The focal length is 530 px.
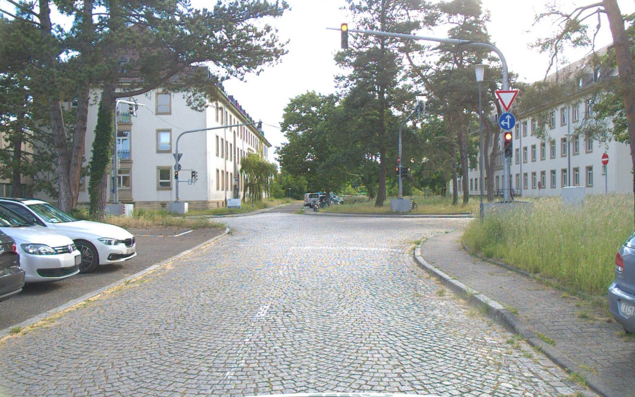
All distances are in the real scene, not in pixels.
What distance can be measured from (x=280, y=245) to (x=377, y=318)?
9976 millimetres

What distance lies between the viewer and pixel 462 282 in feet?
29.9

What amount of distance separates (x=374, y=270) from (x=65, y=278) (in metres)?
5.95

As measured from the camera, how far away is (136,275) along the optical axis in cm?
1145

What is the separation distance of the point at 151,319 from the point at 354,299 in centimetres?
288

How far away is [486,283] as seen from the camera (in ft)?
29.2

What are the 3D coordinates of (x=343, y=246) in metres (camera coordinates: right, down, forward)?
(0.63, 1.47, 16.12)

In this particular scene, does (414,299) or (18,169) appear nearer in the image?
(414,299)

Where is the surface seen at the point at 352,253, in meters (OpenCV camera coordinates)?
(0.79, 1.48, 14.16)

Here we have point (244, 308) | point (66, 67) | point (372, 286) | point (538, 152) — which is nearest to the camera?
point (244, 308)

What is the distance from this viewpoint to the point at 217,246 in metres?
17.6

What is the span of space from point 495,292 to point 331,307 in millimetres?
2511

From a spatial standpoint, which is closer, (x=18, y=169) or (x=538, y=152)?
(x=18, y=169)

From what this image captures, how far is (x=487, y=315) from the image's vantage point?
7.14 meters

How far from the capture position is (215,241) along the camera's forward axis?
63.5 feet

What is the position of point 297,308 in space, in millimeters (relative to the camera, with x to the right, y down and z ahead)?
(-346, 1494, 7391)

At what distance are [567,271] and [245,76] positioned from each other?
17681 mm

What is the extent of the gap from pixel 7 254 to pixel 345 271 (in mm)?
6260

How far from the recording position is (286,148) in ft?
200

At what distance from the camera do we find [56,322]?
23.8 feet

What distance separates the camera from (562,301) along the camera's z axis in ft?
23.6

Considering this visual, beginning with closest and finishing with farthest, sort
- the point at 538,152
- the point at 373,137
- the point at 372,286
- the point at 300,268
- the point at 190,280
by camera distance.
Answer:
the point at 372,286 → the point at 190,280 → the point at 300,268 → the point at 373,137 → the point at 538,152

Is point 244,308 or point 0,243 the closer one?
point 0,243
